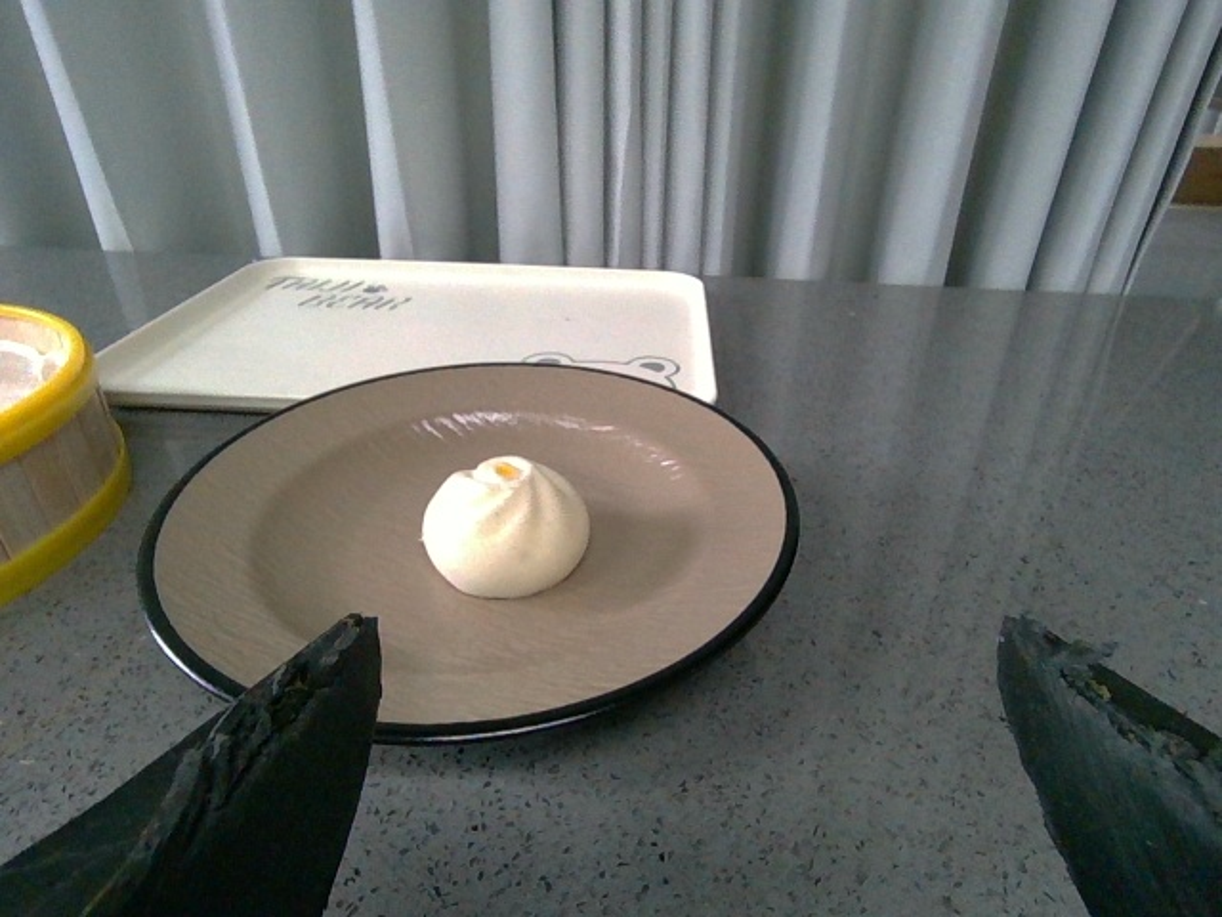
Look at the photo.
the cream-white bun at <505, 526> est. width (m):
0.058
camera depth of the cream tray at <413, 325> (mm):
559
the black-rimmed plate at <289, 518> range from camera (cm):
28.7
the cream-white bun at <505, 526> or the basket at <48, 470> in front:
cream-white bun
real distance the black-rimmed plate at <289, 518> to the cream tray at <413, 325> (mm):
299
